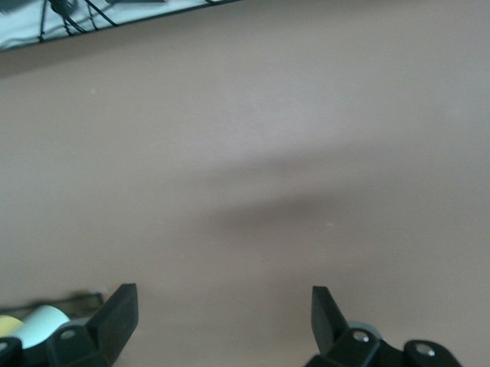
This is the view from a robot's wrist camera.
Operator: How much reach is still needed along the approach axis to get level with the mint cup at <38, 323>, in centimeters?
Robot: 25.6 cm
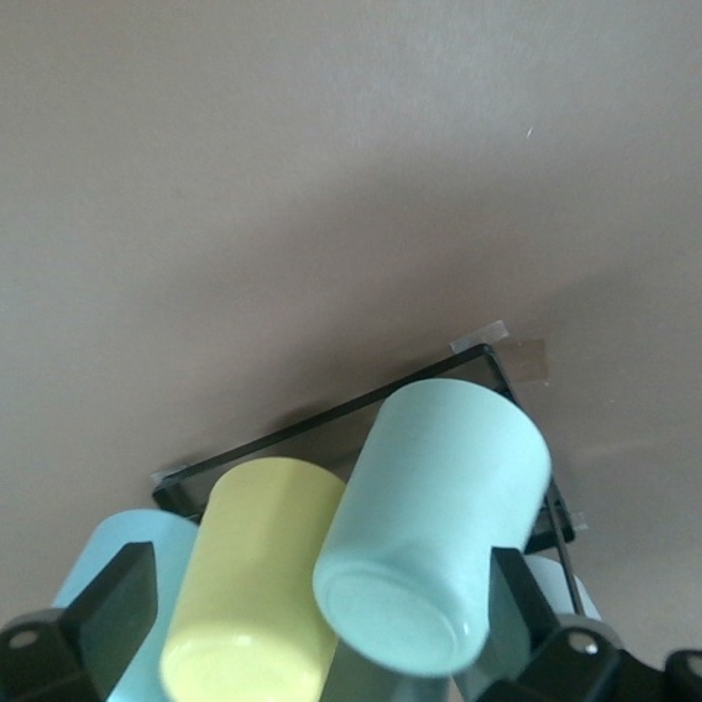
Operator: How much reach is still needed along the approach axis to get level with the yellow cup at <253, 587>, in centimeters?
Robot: 2.4 cm
